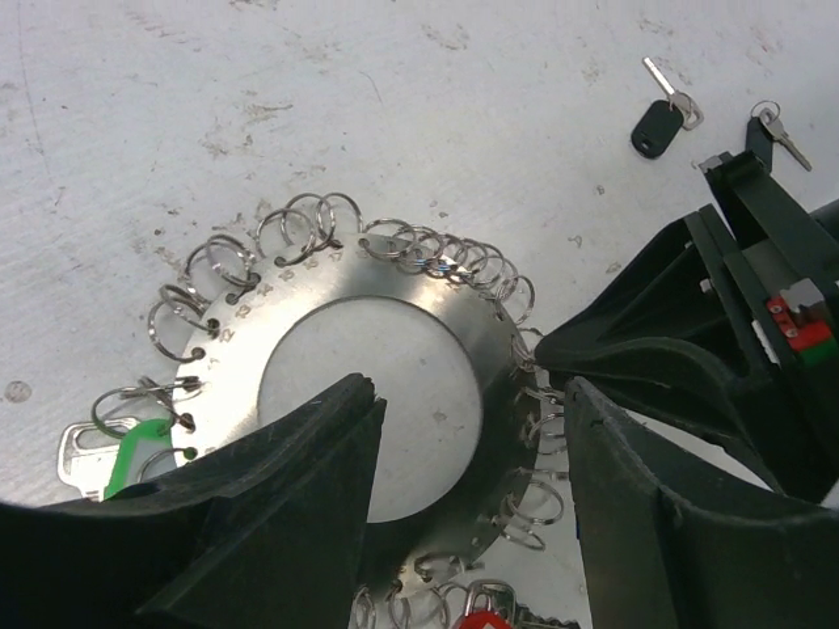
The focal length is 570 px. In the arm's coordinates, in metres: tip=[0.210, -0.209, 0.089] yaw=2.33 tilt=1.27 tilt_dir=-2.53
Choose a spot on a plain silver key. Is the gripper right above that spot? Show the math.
Plain silver key: at (770, 118)
Spot straight below the gripper: (386, 431)
Gap right in the picture: about 0.247 m
Gap up in the picture: about 0.227 m
Picture right, in the arm's axes = (cos(yaw), sin(yaw)) = (cos(2.33), sin(2.33)) = (-0.688, 0.725)
Picture up, in the arm's axes = (-sin(yaw), cos(yaw)) = (-0.725, -0.688)
Move = gap right * picture right + gap up * picture up = 0.247 * (-0.688, 0.725) + 0.227 * (-0.725, -0.688) = (-0.335, 0.023) m
Target = tip + move = (0.210, -0.209) + (-0.335, 0.023) = (-0.125, -0.186) m
Length of the move = sqrt((-0.335)^2 + 0.023^2) = 0.336 m
Lined up (within 0.02 m)? 0.336 >= 0.02, so no
